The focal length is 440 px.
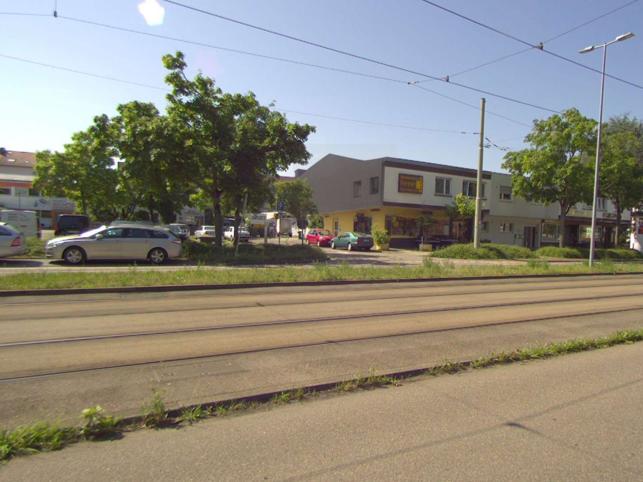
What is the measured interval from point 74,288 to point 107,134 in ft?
46.6

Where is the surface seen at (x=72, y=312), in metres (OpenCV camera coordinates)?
(-4.09, 1.14, 7.45)

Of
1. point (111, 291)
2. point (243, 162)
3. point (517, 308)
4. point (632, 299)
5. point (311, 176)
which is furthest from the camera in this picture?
point (311, 176)

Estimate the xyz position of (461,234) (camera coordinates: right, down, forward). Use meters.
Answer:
(11.50, -0.55, 35.29)

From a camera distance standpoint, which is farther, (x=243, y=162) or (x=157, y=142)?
(x=243, y=162)

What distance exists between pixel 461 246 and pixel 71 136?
35.2 m

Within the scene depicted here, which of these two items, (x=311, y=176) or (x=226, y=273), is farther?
(x=311, y=176)

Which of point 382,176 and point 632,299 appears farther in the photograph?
point 382,176

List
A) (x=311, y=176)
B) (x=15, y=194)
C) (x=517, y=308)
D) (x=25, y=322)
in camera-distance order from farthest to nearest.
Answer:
(x=15, y=194) > (x=311, y=176) > (x=517, y=308) > (x=25, y=322)

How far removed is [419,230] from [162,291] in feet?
102

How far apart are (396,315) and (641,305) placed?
6.24 metres

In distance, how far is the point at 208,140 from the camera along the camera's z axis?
80.1 feet

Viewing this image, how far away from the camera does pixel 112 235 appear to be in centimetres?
1702

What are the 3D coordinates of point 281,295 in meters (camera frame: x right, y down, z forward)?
(-0.85, 1.15, 9.66)

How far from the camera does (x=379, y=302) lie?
9.05m

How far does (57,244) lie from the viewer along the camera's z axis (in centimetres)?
1629

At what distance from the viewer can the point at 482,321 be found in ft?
24.2

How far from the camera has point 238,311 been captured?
25.4ft

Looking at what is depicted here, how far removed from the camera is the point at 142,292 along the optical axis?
31.1 ft

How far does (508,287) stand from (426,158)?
25200 millimetres

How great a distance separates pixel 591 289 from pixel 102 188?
4048 centimetres

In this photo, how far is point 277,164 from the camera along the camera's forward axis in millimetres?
30155

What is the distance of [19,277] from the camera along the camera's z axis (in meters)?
9.60
